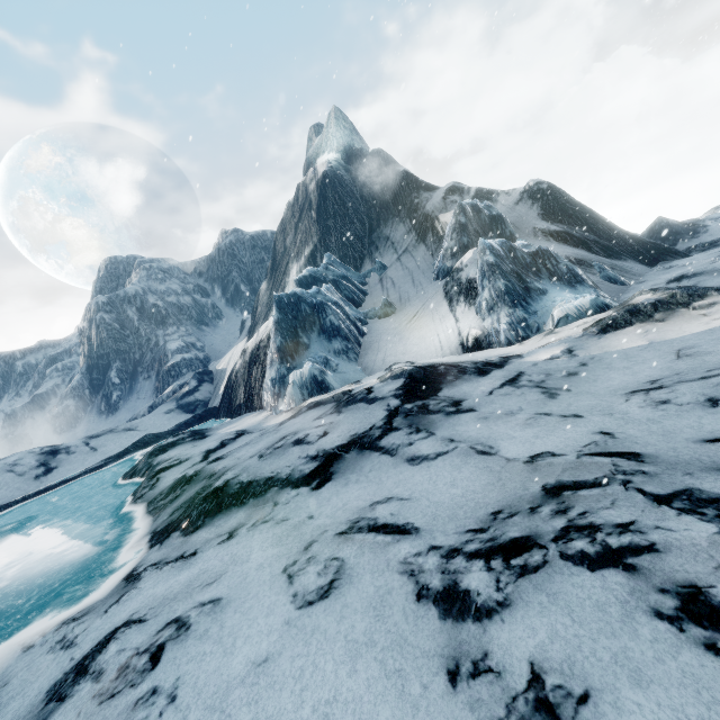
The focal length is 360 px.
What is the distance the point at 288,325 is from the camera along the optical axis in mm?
25453

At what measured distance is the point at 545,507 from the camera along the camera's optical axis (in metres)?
4.54

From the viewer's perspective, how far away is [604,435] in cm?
615

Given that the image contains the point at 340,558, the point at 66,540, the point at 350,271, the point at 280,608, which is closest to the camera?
the point at 280,608

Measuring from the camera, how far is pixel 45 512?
18.4 meters

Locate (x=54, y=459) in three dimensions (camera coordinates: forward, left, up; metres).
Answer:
(29.66, 25.16, -8.20)

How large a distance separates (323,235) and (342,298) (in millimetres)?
13112

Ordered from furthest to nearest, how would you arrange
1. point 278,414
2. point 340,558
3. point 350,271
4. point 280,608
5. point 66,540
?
point 350,271 → point 278,414 → point 66,540 → point 340,558 → point 280,608

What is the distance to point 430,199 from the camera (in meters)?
38.6

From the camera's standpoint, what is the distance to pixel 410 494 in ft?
21.2

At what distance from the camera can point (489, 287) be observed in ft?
66.7

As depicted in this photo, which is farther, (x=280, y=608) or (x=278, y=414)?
(x=278, y=414)

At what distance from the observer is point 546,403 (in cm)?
853

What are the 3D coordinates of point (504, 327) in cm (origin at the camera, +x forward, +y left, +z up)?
(1795, -721, 160)

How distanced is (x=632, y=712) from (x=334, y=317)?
23.6m

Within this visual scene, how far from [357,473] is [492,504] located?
3544mm

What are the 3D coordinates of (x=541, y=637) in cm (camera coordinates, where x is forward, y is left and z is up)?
(294, -149, -227)

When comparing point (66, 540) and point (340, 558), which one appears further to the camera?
point (66, 540)

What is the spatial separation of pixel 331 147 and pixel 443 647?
57309 millimetres

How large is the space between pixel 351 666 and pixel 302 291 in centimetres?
2597

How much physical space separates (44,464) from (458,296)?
34507mm

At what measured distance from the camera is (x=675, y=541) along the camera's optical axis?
10.5 feet
